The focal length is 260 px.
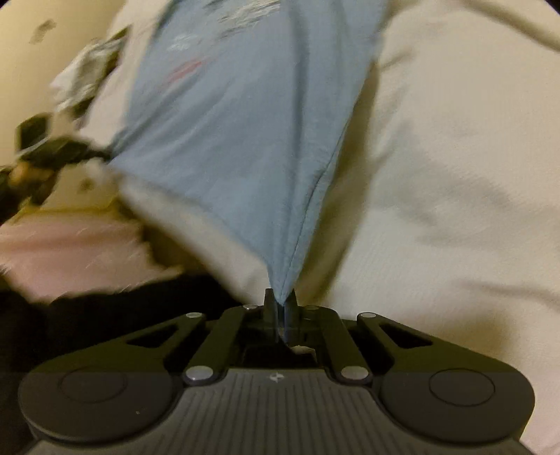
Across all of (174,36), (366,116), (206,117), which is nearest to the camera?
(366,116)

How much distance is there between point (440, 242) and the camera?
121 millimetres

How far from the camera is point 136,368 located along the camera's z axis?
2.15 inches

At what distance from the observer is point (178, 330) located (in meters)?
0.076

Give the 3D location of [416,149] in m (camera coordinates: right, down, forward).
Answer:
(0.077, -0.049, 0.124)

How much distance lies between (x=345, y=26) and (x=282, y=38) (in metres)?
0.053

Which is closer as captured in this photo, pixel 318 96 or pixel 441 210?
pixel 441 210

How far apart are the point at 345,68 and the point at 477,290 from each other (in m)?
0.154

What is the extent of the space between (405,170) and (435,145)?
0.023 m

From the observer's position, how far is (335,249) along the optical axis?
16.2 cm

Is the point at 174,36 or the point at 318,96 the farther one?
the point at 174,36

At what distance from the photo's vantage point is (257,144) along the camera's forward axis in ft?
0.595

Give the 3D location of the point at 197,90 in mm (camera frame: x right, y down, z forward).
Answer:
(-79, -149, 224)

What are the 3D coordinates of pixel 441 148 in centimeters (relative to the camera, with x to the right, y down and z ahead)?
(8.8, -4.8, 11.4)

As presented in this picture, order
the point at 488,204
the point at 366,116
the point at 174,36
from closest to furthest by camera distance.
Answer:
the point at 488,204 < the point at 366,116 < the point at 174,36

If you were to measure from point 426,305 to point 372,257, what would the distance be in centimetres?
4.3

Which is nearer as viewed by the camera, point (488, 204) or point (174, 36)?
point (488, 204)

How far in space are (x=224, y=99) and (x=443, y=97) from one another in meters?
0.171

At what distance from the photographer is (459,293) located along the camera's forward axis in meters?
0.113

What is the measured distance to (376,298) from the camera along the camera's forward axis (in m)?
0.144

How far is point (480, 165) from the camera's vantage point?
101mm

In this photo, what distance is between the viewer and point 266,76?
0.174 metres

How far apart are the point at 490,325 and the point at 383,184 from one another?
0.104 meters
